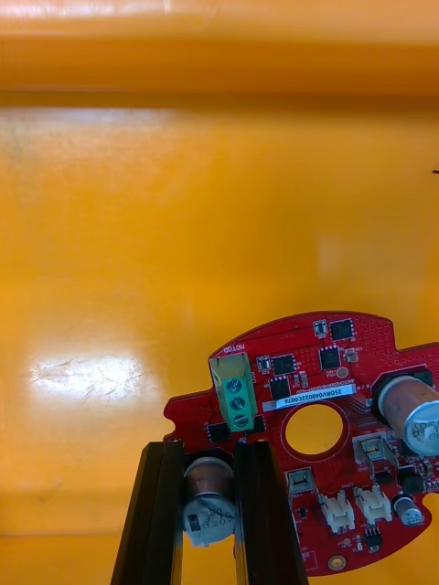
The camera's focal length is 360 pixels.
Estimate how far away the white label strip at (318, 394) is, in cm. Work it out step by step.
Actual size ≈ 2.9 cm
Edges: (263, 405), (355, 387)
Apparent size = √((355 - 263)² + (405 - 387)²) = 94 px
Distance = focal length · actual size / apparent size = 360 · 2.9 / 94 = 11.1 cm
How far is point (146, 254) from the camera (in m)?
0.16
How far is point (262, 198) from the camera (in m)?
0.15
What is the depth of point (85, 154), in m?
0.15
